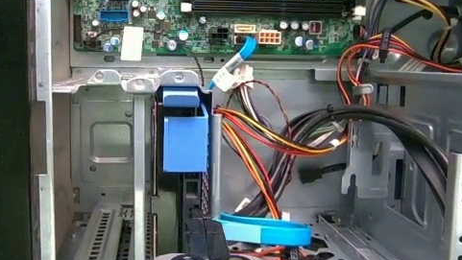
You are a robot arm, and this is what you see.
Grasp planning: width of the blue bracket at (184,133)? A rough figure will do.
2 cm
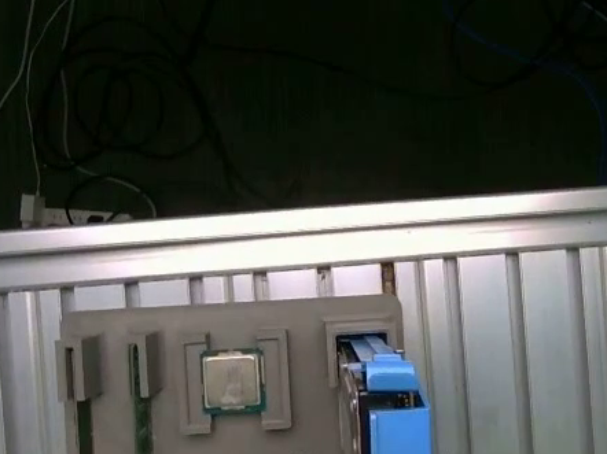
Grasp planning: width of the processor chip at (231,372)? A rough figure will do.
3 cm
